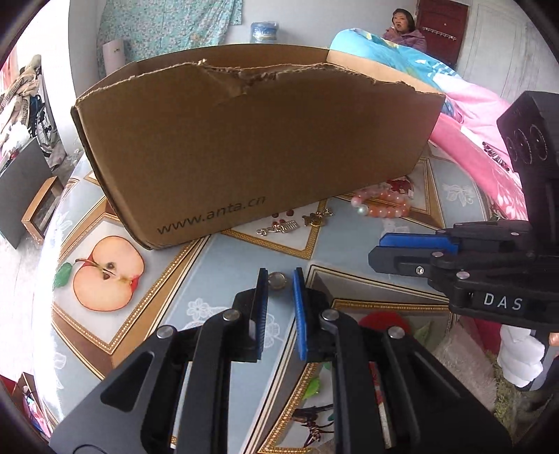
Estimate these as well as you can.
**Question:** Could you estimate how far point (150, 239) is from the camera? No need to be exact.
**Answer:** Point (150, 239) sits 5 inches from the camera.

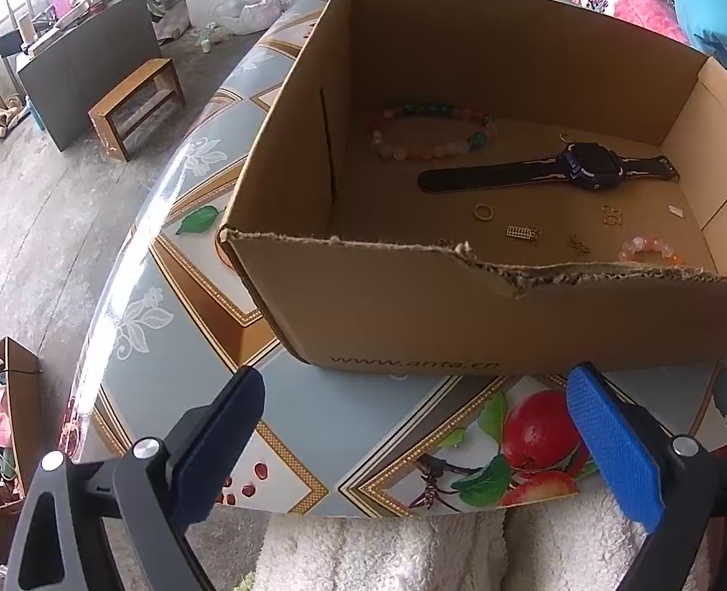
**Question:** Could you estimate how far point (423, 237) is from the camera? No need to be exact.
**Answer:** Point (423, 237) sits 9 inches from the camera.

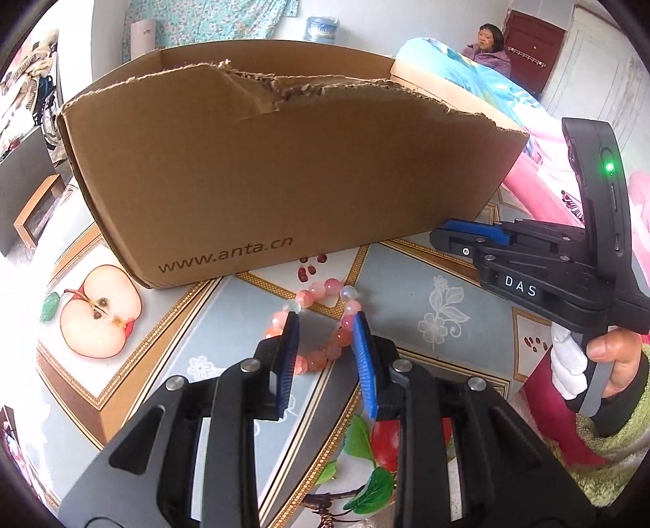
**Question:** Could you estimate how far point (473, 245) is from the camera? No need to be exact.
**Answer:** Point (473, 245) sits 6 inches from the camera.

